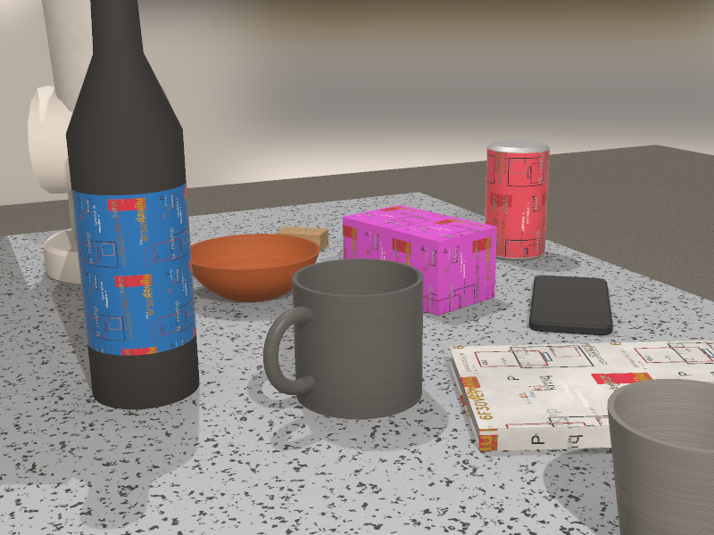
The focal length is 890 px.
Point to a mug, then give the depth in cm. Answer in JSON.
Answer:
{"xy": [352, 338], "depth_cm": 57.8}

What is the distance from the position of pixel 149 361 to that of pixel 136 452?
73 millimetres

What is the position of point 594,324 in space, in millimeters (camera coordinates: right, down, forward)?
(198, 47, 742)

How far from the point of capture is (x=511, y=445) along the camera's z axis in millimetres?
550

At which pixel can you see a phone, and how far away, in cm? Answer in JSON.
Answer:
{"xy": [570, 305], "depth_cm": 78.9}

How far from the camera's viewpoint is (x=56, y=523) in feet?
1.568

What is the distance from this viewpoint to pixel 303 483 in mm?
515

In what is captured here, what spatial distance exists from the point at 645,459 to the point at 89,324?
0.378 metres

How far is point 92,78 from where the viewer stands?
1.869 feet

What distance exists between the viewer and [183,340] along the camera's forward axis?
2.031 feet

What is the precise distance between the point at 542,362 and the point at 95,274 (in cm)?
32.0

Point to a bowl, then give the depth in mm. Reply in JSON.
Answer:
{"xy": [249, 258], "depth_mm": 904}

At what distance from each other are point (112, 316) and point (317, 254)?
0.274 meters

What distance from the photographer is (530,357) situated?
0.658m

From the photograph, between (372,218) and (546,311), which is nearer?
(546,311)

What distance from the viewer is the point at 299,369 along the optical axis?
61.2 centimetres

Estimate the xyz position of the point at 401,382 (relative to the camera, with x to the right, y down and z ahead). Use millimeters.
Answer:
(30, 77, 598)

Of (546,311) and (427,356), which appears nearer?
(427,356)

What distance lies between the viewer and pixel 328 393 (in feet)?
1.949

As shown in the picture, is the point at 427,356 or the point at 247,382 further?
the point at 427,356

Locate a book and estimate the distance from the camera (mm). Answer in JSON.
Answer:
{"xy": [561, 388], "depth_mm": 603}
